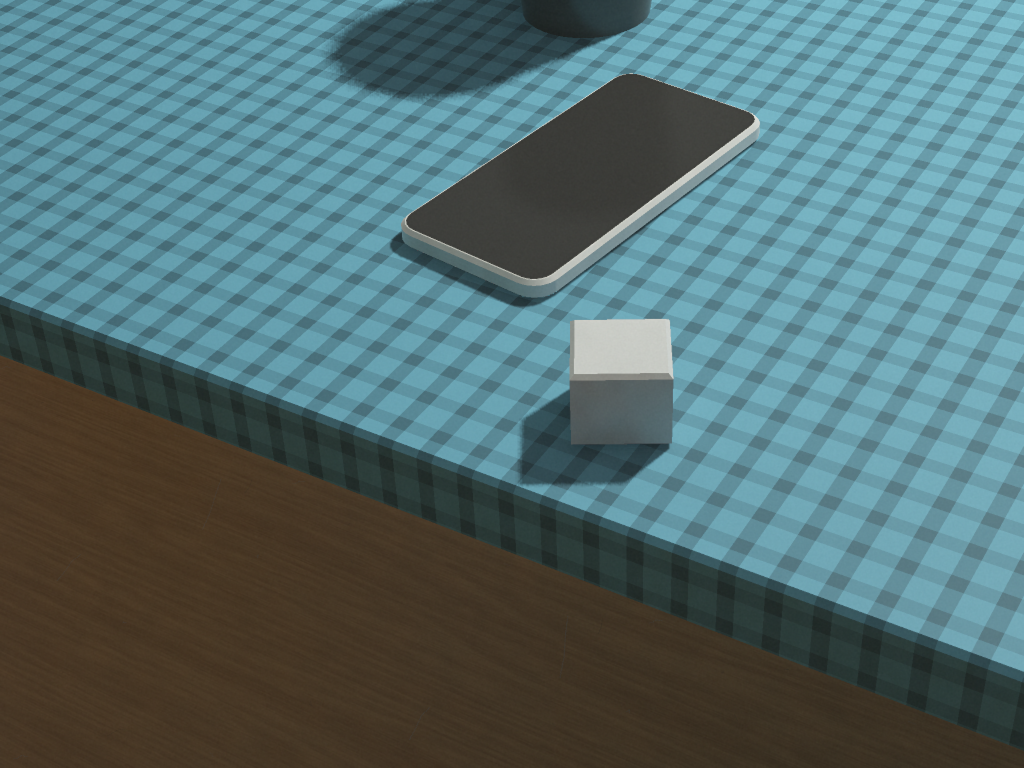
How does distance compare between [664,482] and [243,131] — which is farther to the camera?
[243,131]

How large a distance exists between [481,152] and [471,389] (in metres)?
0.152

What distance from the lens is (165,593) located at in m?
1.475

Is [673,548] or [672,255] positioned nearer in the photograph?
[673,548]

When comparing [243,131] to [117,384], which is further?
[243,131]

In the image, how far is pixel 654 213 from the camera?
65.9 cm

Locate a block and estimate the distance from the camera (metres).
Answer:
[621, 382], 0.543 metres

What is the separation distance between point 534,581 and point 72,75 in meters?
0.789

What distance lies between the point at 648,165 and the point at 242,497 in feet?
3.131

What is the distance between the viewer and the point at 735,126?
697 millimetres

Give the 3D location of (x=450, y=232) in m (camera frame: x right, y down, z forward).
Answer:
(-0.022, -0.055, 0.645)

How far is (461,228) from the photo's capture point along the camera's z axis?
647 mm

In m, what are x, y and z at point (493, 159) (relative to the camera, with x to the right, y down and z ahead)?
(-0.007, -0.087, 0.684)

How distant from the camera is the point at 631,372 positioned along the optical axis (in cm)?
54.3

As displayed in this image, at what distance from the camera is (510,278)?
62.3 cm

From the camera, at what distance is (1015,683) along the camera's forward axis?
18.91 inches

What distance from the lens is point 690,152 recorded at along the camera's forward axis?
68.3cm

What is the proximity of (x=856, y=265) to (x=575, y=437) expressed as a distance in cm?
14.1
